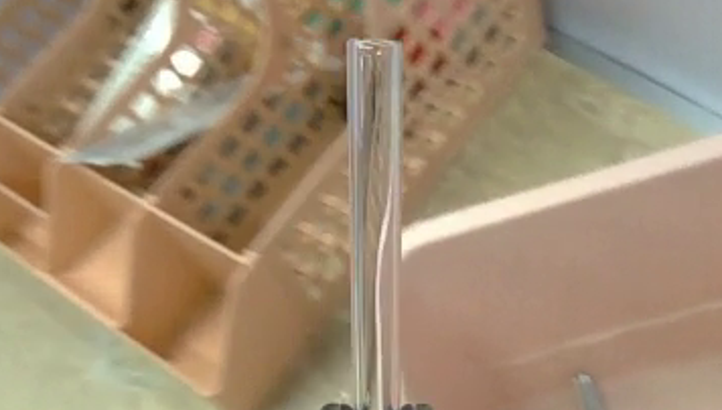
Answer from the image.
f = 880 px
Question: Range to point (x=17, y=277)?
Answer: Around 61.4 centimeters.

Question: what is distance of point (x=201, y=122) to the camera
Answer: Around 52.1 centimeters.

Question: What is the depth value of point (x=503, y=384)?
Answer: Around 42.6 centimeters.

Question: Quick check: how far is point (x=201, y=122) from point (x=453, y=9)?
Answer: Around 15.5 centimeters.

